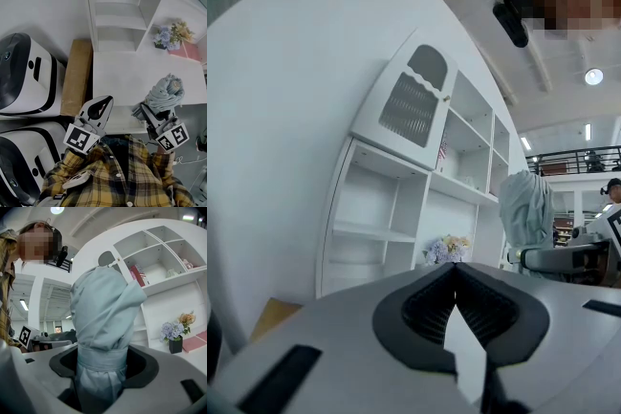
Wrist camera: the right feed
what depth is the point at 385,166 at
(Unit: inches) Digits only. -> 20.9
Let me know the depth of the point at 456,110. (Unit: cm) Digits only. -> 87.4
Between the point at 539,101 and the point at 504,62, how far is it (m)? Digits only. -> 2.031
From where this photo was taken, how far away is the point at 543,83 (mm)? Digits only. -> 2662
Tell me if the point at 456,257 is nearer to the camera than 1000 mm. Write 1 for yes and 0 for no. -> 1
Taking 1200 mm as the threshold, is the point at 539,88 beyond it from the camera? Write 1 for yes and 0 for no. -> 1
